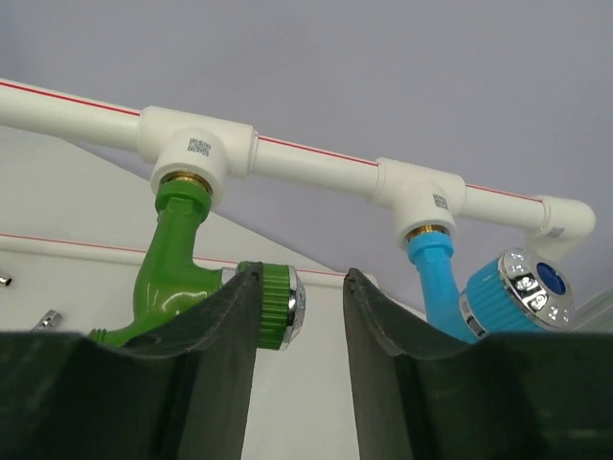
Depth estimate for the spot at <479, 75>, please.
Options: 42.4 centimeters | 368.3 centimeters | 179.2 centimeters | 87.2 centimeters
42.4 centimeters
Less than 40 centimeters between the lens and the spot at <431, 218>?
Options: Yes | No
Yes
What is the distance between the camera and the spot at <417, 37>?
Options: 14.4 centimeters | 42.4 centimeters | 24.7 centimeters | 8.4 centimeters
42.4 centimeters
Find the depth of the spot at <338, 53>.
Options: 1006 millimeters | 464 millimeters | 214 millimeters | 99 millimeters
464 millimeters
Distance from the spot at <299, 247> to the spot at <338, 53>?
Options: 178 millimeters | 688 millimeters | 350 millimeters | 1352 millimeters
350 millimeters
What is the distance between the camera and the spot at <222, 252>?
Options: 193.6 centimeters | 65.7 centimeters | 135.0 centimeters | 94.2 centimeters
65.7 centimeters
